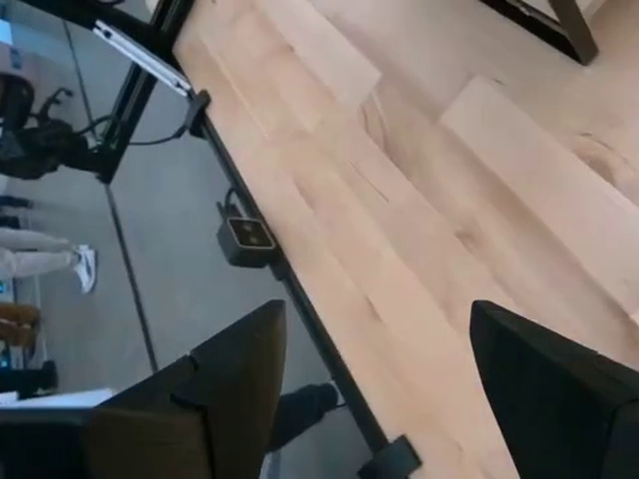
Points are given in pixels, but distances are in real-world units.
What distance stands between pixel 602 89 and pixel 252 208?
354 mm

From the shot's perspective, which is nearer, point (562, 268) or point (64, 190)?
point (562, 268)

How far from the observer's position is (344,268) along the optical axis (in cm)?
39.0

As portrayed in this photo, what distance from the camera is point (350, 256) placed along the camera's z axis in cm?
38.6

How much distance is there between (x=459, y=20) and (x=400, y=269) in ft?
0.661

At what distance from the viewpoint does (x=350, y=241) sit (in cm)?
38.8

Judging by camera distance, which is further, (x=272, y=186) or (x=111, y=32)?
(x=111, y=32)

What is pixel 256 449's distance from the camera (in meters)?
0.081

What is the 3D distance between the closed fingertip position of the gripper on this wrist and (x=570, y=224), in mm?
209

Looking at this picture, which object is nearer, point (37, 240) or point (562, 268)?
point (562, 268)

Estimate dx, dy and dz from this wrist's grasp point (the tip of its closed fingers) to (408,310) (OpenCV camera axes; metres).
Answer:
(0.054, 0.037, 0.229)

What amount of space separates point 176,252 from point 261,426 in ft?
7.606

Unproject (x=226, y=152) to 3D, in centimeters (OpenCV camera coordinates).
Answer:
(-11.6, -11.0, 55.3)

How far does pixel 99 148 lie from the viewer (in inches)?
31.83

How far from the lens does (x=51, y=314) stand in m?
3.736

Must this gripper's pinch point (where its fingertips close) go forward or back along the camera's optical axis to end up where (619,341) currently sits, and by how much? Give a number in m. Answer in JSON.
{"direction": "forward", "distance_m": 0.127}

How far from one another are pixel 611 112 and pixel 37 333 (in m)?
4.494

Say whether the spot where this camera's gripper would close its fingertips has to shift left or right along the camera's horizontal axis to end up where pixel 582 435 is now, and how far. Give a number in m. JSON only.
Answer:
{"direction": "right", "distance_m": 0.023}

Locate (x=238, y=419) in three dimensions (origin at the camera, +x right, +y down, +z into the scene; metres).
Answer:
(-0.013, 0.030, 0.072)

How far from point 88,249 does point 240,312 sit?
6.345ft

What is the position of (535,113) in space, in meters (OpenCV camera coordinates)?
(0.146, -0.085, 0.283)

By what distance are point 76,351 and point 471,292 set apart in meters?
3.534

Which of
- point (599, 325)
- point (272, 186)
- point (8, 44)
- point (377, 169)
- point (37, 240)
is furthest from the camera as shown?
point (8, 44)

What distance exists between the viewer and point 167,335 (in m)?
2.261

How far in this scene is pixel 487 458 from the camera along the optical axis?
280 mm

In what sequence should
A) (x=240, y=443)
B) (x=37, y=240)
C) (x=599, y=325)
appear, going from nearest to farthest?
(x=240, y=443), (x=599, y=325), (x=37, y=240)

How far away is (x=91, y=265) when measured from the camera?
3157 mm
